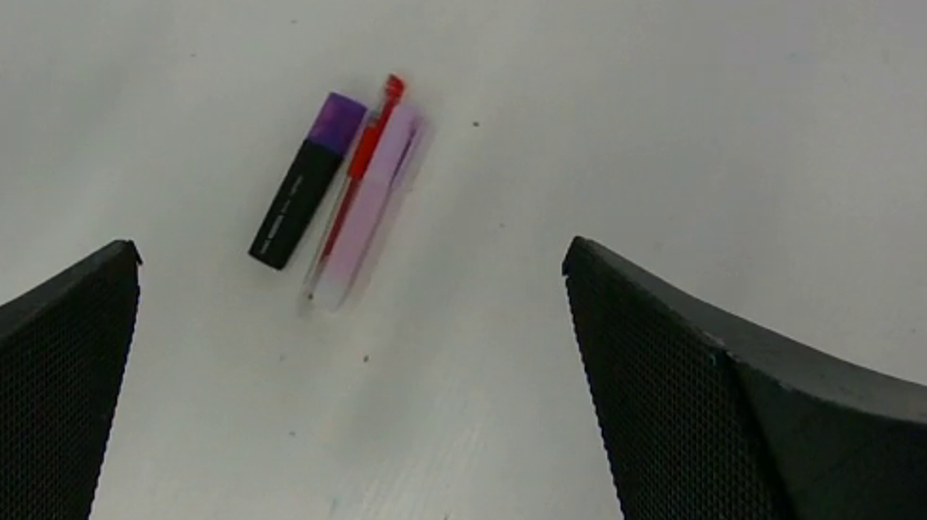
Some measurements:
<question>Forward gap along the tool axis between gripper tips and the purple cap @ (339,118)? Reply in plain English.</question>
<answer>The approach-axis offset between the TCP and the purple cap @ (339,118) is 8.3 inches.</answer>
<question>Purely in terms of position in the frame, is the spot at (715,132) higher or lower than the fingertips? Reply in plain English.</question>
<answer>In the frame, the spot at (715,132) appears higher than the fingertips.</answer>
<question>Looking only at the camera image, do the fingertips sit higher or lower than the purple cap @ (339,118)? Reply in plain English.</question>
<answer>In the camera image, the fingertips appear lower than the purple cap @ (339,118).</answer>
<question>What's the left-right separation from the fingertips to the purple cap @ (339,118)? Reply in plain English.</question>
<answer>The off-center distance of the purple cap @ (339,118) from the gripper centerline is 0.3 inches to the left.</answer>
